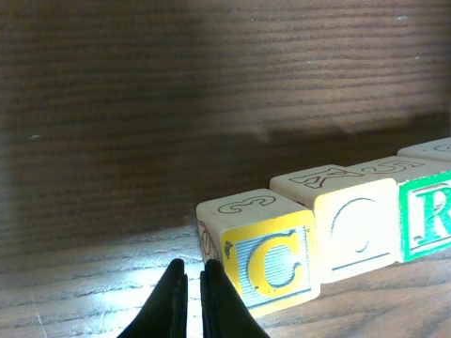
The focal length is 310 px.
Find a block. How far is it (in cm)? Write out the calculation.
Position in the image: (256, 225)
Endpoints: (220, 260), (316, 241)
Span in the image = √((316 − 220)² + (260 − 241)²) = 98 px
True span ≈ 3.0 cm
Depth = focal length × true span / span in the image = 310 × 3.0 / 98 = 9.5 cm
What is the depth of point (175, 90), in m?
0.11
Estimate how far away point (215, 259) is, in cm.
9.2
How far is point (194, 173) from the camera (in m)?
0.11
